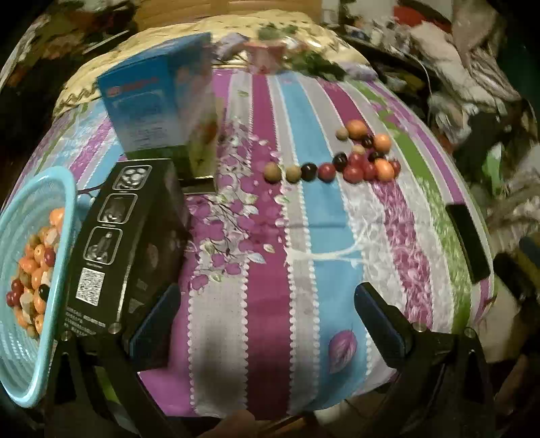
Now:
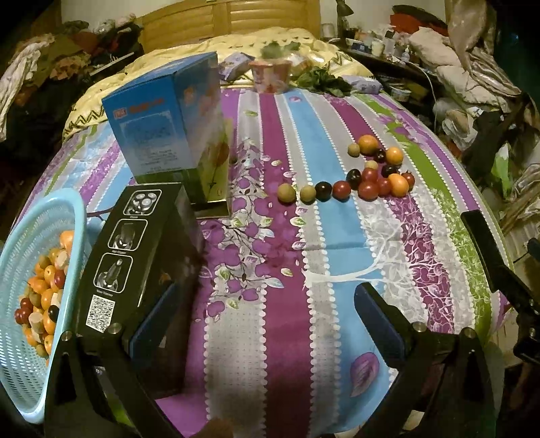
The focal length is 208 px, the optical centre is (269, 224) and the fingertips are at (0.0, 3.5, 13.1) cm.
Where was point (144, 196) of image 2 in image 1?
[134, 171]
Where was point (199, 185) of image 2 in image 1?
[187, 162]
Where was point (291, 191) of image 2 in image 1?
[277, 170]
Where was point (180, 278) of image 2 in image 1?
[166, 252]
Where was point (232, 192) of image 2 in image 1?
[219, 169]
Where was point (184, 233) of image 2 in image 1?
[172, 208]
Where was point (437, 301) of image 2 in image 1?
[416, 286]
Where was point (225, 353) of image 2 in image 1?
[208, 326]
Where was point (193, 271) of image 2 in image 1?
[179, 245]
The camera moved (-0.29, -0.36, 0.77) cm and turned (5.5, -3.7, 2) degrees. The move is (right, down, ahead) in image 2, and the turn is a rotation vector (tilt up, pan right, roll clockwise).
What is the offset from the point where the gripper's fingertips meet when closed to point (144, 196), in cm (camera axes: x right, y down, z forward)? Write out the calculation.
Match in image 1: (134, 171)
Lens distortion: too large to triangulate
Depth by eye ≈ 16.8 cm
Right of the camera ≈ -11.7 cm
Down from the camera ≈ -2.6 cm
Offset = (right, down, depth) - fingertips = (-11.7, -2.6, 16.8) - (0.0, 3.5, 13.1) = (-11.7, -6.1, 3.7) cm
Between the fingers? no
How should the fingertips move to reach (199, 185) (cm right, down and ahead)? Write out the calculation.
Match in image 1: (187, 162)
Lens distortion: small
With the camera's turn undone = (187, 162) rotated by (-5.5, 3.7, -2) degrees = (202, 187)
Shift in x = 202 - 199 = 3 px, too small to triangulate
Depth by eye ≈ 21.8 cm
Right of the camera ≈ -7.7 cm
Down from the camera ≈ -4.3 cm
Offset = (right, down, depth) - fingertips = (-7.7, -4.3, 21.8) - (0.0, 3.5, 13.1) = (-7.7, -7.8, 8.7) cm
Between the fingers? no
